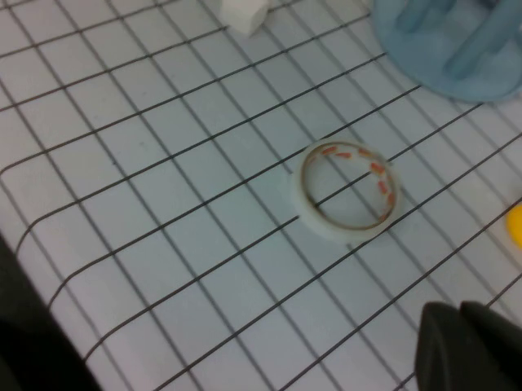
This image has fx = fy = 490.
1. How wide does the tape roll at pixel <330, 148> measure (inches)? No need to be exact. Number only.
4
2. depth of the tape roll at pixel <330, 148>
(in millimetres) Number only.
417
